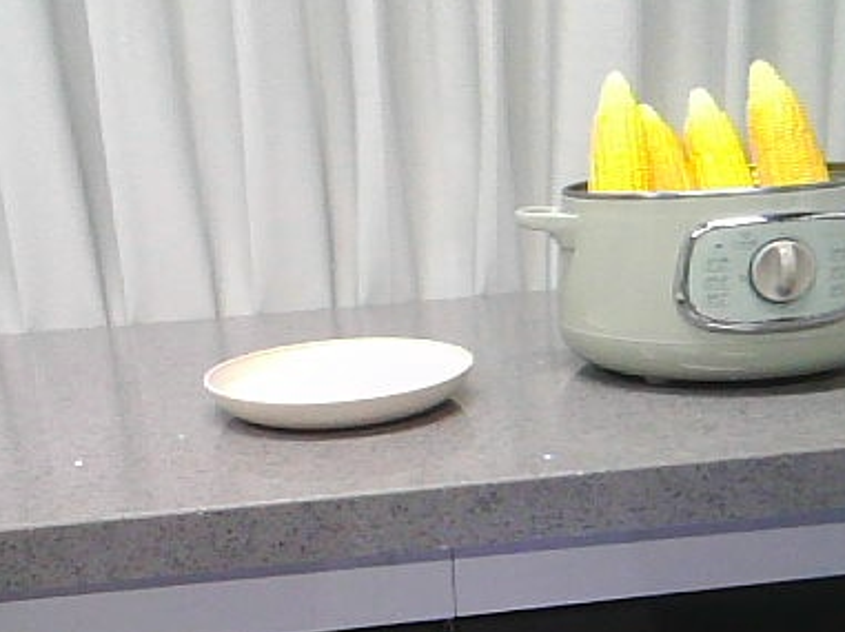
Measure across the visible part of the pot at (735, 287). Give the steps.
Real size ≈ 12.3 cm
Opposite edges: (728, 188), (743, 378)
Size in pixels = √((743 − 728)² + (378 − 188)²) = 191 px
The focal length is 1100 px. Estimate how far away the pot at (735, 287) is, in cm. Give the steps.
Depth = focal length × real size / size in pixels = 1100 × 12.3 / 191 = 70.8 cm
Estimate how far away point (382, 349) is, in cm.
87.0
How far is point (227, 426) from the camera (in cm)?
76.5
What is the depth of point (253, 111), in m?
1.128
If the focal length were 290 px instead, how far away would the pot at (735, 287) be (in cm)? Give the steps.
Depth = focal length × real size / size in pixels = 290 × 12.3 / 191 = 18.7 cm
